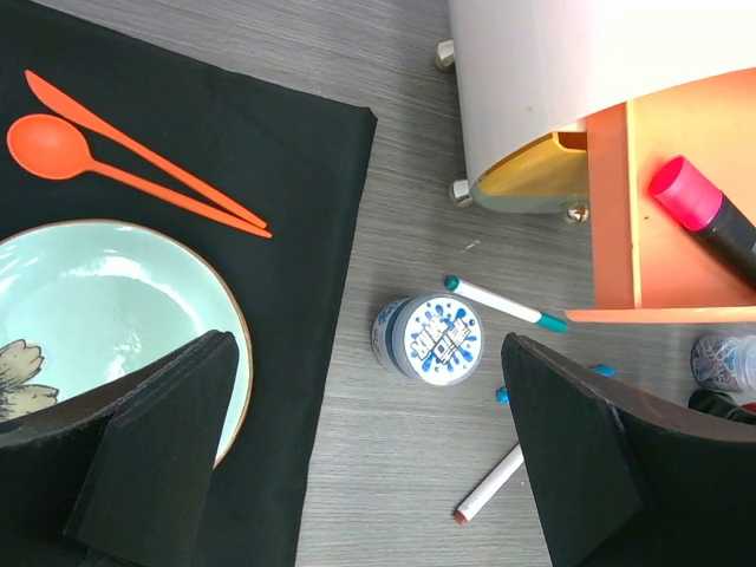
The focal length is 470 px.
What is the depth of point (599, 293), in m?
0.228
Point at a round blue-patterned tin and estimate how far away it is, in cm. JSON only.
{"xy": [429, 336], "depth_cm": 31.7}
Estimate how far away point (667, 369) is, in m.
0.467
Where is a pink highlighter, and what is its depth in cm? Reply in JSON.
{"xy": [680, 188], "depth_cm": 23.5}
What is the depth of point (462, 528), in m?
0.386
